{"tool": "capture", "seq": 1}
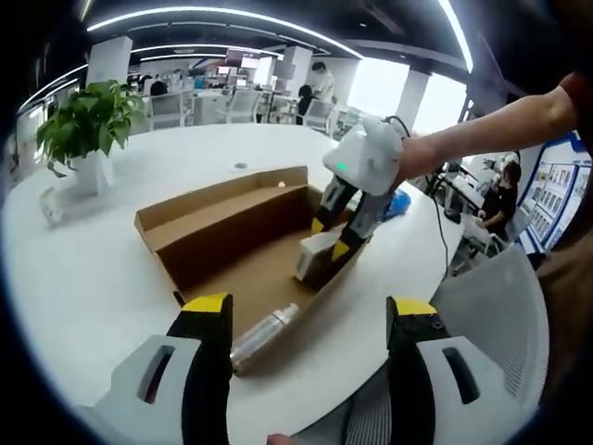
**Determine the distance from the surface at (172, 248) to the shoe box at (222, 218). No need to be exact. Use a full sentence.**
Measured point to point, the surface at (172, 248) and the shoe box at (222, 218) are 81 millimetres apart.

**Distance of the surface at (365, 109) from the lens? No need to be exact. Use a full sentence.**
Along the camera's viewing axis, the surface at (365, 109) is 4737 millimetres out.

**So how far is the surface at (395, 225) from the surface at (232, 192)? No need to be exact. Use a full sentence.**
The 3D distance between the surface at (395, 225) and the surface at (232, 192) comes to 425 millimetres.

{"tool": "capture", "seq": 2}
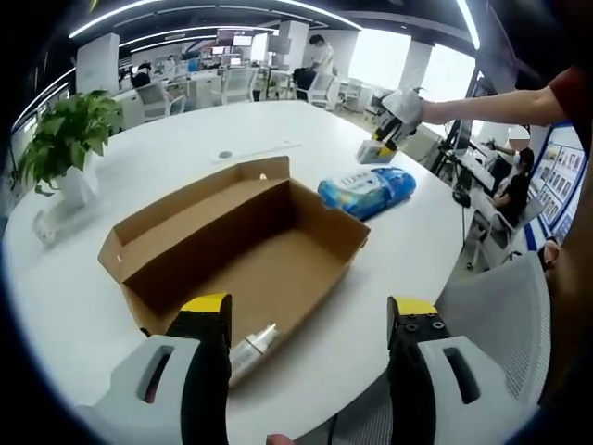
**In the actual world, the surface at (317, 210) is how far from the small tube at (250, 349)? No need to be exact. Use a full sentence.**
The straight-line distance between the surface at (317, 210) and the small tube at (250, 349) is 217 millimetres.

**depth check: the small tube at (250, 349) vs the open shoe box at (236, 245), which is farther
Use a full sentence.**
Of the small tube at (250, 349) and the open shoe box at (236, 245), the one farther from the camera is the open shoe box.

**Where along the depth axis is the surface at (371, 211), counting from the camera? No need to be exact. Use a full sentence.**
The range from the camera to the surface at (371, 211) is 401 millimetres.

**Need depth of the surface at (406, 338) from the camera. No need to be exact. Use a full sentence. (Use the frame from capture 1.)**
The estimated depth of the surface at (406, 338) from the camera is 65 millimetres.

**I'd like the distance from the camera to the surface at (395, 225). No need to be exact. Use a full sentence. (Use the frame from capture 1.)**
The depth at the surface at (395, 225) is 498 millimetres.

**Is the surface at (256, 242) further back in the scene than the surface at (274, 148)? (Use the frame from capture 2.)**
no

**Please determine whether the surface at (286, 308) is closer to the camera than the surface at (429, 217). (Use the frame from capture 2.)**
yes

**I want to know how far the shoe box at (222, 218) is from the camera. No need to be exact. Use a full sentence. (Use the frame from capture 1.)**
The shoe box at (222, 218) appears at a camera distance of 247 millimetres.

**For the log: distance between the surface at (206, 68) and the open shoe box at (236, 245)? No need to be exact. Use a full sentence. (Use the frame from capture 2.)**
The open shoe box at (236, 245) lies at a distance from the surface at (206, 68) of about 5616 millimetres.

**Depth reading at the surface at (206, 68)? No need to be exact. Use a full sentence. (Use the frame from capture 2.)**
The distance from the camera to the surface at (206, 68) is 3543 millimetres.

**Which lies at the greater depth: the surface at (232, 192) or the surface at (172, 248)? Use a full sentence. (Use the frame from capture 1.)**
Of the surface at (232, 192) and the surface at (172, 248), the one sitting further away is the surface at (232, 192).

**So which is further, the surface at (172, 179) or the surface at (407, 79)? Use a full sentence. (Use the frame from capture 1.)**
Between the surface at (407, 79) and the surface at (172, 179), the one that lies farther from the camera is the surface at (407, 79).

